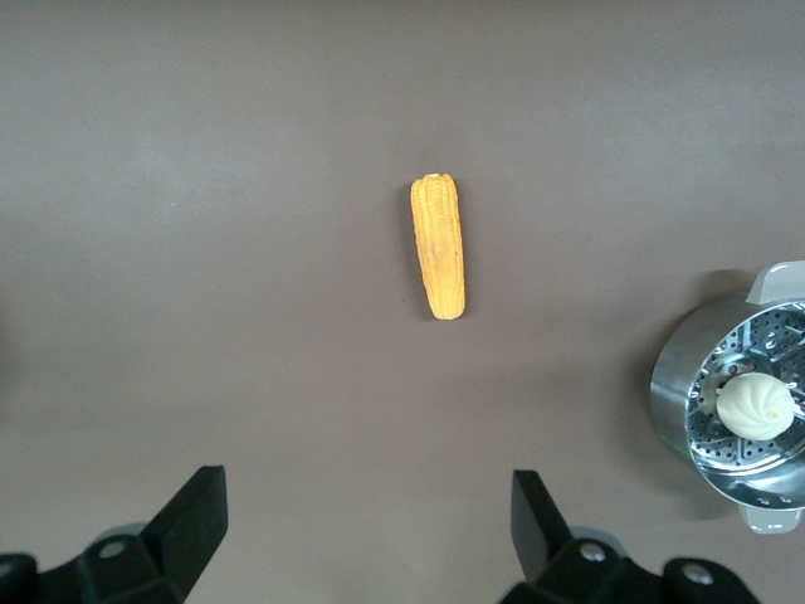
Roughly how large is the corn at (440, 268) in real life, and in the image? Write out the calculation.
Real size ≈ 15.5 cm
Edge pixels: (431, 174), (446, 319)
Apparent size = √((446 − 431)² + (319 − 174)²) = 146 px
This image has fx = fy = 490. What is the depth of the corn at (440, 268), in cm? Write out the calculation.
Depth = focal length × real size ÷ apparent size = 490 × 15.5 ÷ 146 = 52.0 cm
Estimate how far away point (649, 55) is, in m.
0.526
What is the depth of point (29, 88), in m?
0.516
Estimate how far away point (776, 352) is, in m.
0.583
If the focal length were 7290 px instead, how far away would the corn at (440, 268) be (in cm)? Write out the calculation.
Depth = focal length × real size ÷ apparent size = 7290 × 15.5 ÷ 146 = 773.9 cm
